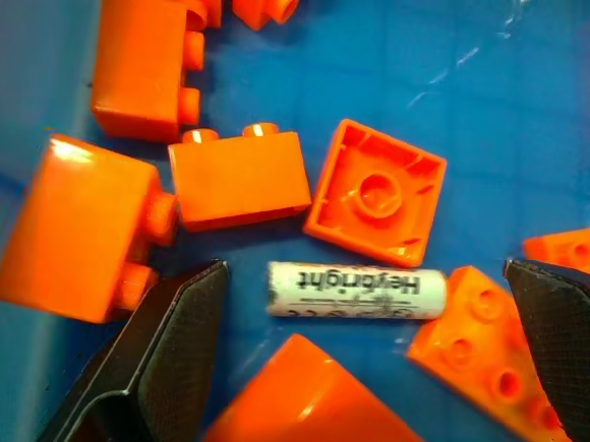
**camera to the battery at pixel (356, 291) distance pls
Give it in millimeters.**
It's 99 millimeters away.

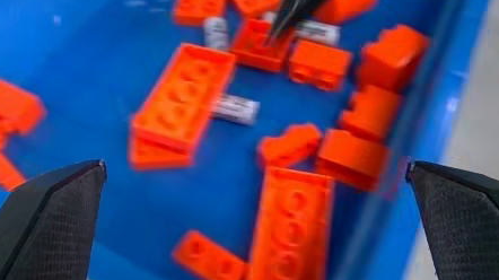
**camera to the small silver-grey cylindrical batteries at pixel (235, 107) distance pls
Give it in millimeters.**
It's 236 millimeters away.

